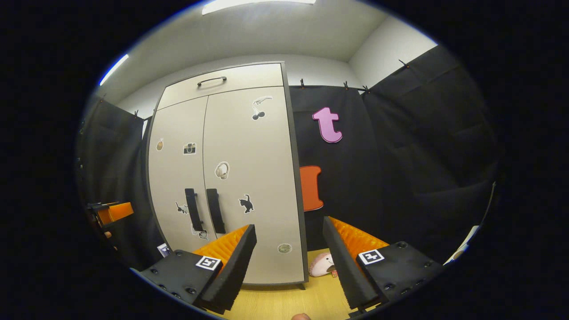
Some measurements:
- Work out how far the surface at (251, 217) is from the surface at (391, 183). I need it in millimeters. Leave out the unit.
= 886
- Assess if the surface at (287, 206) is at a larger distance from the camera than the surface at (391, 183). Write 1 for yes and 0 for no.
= 0
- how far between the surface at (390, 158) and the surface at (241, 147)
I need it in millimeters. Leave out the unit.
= 903
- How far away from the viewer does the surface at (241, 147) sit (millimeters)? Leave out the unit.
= 379
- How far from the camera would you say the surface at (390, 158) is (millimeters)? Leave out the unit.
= 756
